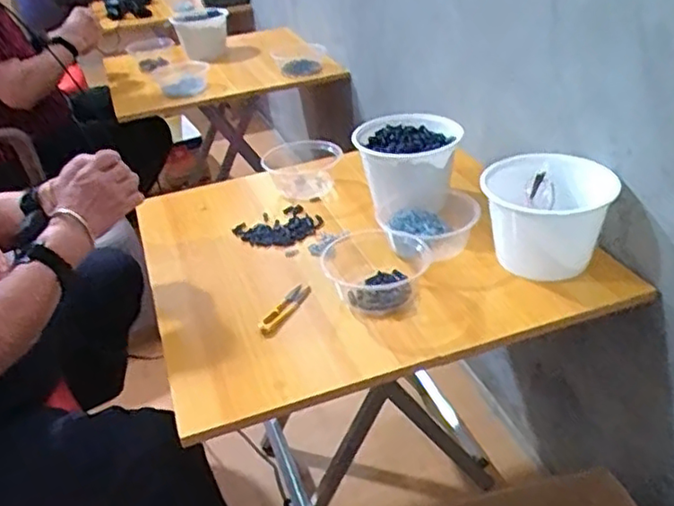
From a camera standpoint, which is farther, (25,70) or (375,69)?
(25,70)

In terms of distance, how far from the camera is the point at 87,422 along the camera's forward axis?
828mm

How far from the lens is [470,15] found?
1112mm

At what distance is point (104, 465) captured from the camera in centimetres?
81.0

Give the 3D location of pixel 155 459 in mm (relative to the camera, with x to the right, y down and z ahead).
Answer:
(-222, 253, 803)

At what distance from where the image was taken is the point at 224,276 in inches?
38.78

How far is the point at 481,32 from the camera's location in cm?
109.1

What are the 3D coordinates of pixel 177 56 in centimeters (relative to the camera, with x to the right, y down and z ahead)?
(-53.8, -66.6, 221.6)

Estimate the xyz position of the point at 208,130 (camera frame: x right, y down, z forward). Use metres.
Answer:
(-0.485, -0.462, 2.472)

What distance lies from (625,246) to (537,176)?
5.86 inches

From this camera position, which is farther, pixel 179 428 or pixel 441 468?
pixel 441 468

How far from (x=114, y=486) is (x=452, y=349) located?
1.468 ft

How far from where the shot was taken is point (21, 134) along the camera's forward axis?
6.251ft

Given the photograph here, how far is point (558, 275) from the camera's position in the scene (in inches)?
34.16

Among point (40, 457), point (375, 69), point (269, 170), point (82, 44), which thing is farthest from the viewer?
point (82, 44)

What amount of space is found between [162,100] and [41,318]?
46.18 inches

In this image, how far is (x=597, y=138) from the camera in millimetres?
857

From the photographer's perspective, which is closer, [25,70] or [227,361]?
[227,361]

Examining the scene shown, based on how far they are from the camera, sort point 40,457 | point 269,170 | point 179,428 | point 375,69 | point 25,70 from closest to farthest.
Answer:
point 179,428, point 40,457, point 269,170, point 375,69, point 25,70

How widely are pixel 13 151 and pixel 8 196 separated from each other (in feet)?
3.18

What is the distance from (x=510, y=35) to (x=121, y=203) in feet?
2.09

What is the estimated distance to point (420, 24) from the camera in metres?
1.28

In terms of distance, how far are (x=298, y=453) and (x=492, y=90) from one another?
79.3cm
